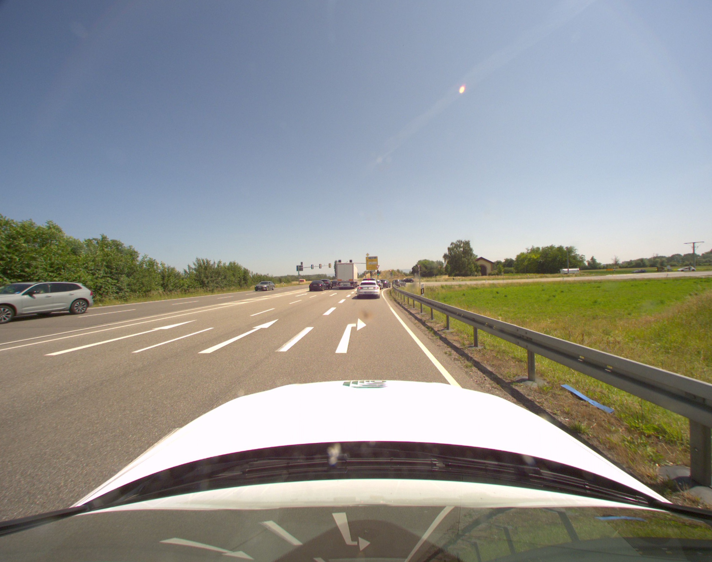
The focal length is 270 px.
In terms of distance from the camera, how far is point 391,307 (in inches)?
570

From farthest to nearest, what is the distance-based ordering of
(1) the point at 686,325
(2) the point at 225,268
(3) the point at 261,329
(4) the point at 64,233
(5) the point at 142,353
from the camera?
(2) the point at 225,268
(4) the point at 64,233
(1) the point at 686,325
(3) the point at 261,329
(5) the point at 142,353

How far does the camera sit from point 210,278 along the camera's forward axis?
119 feet

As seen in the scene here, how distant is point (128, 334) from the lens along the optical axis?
810cm

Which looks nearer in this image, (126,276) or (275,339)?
(275,339)

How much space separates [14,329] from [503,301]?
1467 inches

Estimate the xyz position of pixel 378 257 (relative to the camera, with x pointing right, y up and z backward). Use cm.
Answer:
(404, 486, -6047)

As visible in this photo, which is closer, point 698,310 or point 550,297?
point 698,310

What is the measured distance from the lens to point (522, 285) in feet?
191

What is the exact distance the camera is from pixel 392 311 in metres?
12.5

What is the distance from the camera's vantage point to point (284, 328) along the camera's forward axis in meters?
8.49

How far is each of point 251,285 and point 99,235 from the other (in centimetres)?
2355

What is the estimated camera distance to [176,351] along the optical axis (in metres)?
6.01

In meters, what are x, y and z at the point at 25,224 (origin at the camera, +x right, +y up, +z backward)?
(-21.05, 3.43, -16.74)

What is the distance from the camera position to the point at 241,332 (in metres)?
7.99

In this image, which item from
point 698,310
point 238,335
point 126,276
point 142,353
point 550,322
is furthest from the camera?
point 126,276

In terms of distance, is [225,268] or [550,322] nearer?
[550,322]

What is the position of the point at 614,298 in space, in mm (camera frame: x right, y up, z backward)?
(29172, -2141, -30668)

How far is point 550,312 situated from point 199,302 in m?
28.7

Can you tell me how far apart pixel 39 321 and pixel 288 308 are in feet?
33.1

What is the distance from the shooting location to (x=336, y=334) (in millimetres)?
7373

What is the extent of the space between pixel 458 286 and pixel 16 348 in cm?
5628

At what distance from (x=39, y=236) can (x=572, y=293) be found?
184 ft
